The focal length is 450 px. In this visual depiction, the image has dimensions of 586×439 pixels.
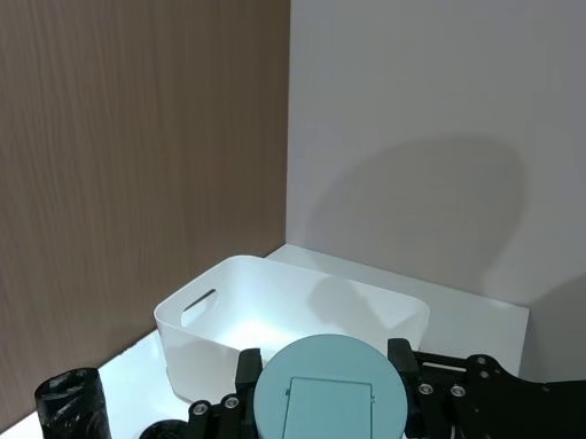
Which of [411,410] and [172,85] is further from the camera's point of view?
[172,85]

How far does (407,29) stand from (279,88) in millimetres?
250

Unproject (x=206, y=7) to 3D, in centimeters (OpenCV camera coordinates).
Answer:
(-12.1, -30.1, 63.7)

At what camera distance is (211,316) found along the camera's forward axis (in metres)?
0.648

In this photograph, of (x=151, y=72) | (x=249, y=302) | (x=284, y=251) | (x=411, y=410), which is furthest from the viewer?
(x=284, y=251)

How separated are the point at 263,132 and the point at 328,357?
27.22 inches

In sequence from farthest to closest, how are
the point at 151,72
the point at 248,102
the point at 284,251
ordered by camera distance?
the point at 284,251 → the point at 248,102 → the point at 151,72

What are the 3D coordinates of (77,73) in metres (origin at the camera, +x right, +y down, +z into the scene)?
(-0.237, -0.160, 0.499)

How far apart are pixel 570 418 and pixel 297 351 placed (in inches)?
5.79

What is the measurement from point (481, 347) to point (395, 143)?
35.5cm

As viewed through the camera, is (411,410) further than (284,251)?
No

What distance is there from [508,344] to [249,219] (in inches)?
18.92

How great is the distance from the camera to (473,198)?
73.2cm

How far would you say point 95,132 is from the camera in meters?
0.536

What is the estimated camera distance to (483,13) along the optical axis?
641 mm

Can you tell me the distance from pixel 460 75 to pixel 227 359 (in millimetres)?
534

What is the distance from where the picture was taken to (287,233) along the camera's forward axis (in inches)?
37.68

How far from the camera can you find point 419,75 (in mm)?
715

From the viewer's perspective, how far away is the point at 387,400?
0.154 m

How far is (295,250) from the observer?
942 mm

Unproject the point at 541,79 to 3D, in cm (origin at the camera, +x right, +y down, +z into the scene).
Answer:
(35.7, -20.1, 63.0)

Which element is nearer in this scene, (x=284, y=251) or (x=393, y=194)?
(x=393, y=194)

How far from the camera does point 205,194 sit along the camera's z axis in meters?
0.727
